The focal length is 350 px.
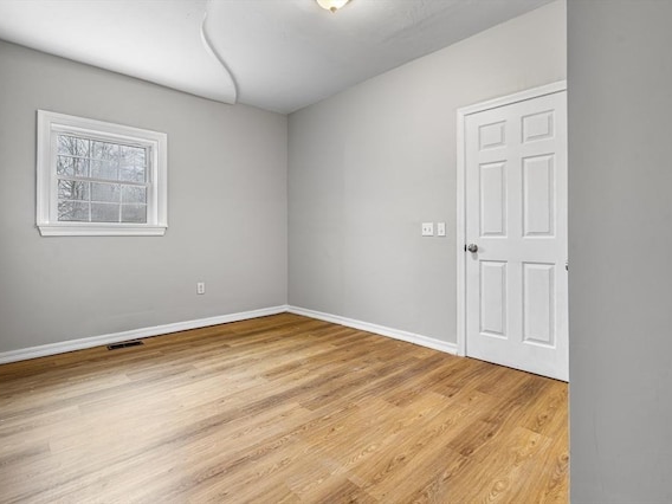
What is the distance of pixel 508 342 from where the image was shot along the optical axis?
280 centimetres

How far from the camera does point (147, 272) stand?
3.60m

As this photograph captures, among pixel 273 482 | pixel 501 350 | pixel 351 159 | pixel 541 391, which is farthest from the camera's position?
pixel 351 159

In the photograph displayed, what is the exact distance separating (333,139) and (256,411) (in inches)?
122

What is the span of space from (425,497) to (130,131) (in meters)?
3.81

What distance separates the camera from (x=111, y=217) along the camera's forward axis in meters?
3.45

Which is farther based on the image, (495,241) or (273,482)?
(495,241)

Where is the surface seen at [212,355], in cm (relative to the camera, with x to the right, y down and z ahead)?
(-107, 90, 303)

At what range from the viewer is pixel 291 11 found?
2.58 metres

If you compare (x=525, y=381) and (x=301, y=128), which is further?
(x=301, y=128)

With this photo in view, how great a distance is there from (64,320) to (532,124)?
4195 millimetres

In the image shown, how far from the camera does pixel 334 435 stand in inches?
70.7

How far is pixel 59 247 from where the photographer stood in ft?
10.1

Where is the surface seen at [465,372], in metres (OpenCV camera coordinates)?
(0.97, 0.90, 2.67)

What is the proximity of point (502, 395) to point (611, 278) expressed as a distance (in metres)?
1.97

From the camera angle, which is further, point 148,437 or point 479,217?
point 479,217

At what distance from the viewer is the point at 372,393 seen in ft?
7.52

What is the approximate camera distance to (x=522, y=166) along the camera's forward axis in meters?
2.70

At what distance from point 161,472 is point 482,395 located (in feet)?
6.08

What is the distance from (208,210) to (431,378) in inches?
117

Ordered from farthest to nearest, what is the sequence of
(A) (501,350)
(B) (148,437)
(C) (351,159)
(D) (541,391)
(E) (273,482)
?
(C) (351,159) → (A) (501,350) → (D) (541,391) → (B) (148,437) → (E) (273,482)

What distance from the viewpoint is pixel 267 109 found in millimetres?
4531

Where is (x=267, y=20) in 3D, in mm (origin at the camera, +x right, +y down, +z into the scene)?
(-524, -1773, 2697)
